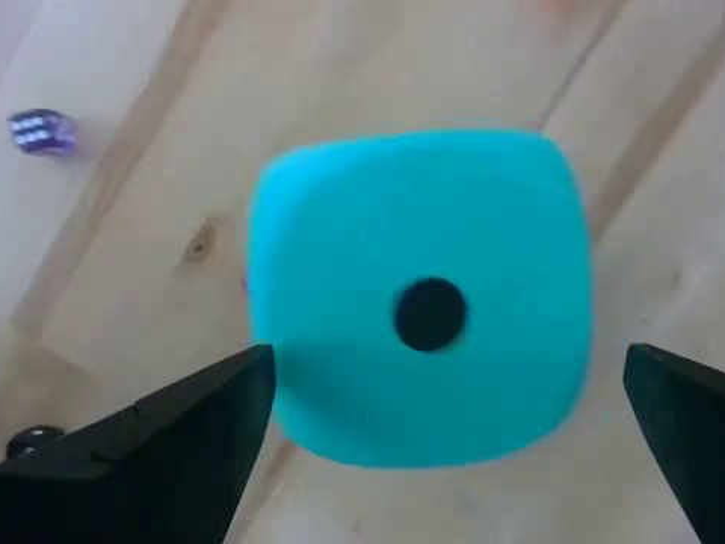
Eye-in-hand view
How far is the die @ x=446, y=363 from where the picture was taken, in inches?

Depth: 4.3in.

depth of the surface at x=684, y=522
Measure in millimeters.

Depth: 192mm.

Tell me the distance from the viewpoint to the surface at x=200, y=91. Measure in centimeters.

Somewhere near 18.7cm.

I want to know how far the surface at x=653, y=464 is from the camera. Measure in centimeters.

Somewhere near 19.0cm.

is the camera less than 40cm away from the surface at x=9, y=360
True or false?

True.

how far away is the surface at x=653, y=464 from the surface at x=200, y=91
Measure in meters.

Just about 0.232m.

